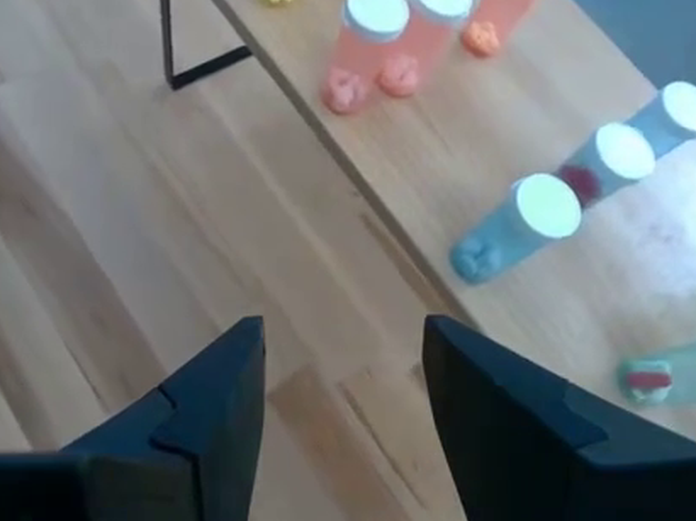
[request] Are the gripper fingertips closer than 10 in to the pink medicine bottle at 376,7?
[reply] Yes
